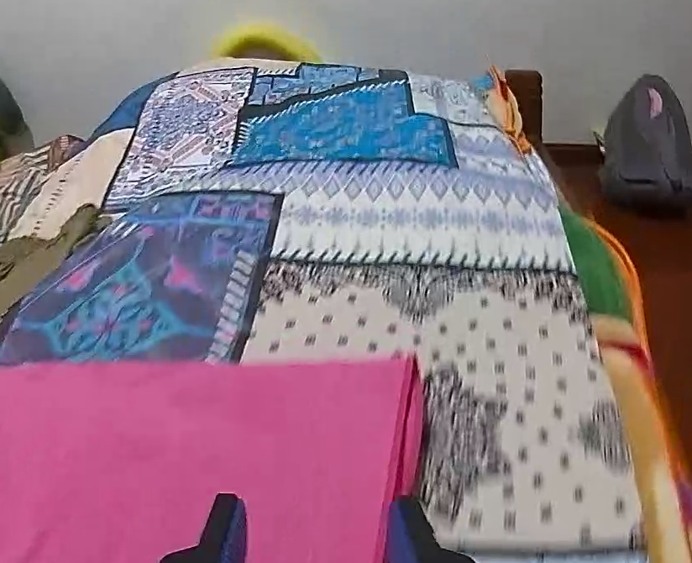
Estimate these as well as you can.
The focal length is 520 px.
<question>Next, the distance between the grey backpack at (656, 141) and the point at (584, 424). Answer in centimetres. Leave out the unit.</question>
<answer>137.7</answer>
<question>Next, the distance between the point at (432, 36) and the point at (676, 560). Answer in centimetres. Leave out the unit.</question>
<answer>156.3</answer>
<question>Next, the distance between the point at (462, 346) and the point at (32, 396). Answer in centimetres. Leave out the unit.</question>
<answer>25.8</answer>
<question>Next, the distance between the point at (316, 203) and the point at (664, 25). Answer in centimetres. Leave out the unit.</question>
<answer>161.4</answer>
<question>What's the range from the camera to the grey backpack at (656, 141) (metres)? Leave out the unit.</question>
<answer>1.282</answer>
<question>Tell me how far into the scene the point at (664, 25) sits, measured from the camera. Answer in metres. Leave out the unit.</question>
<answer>1.318</answer>
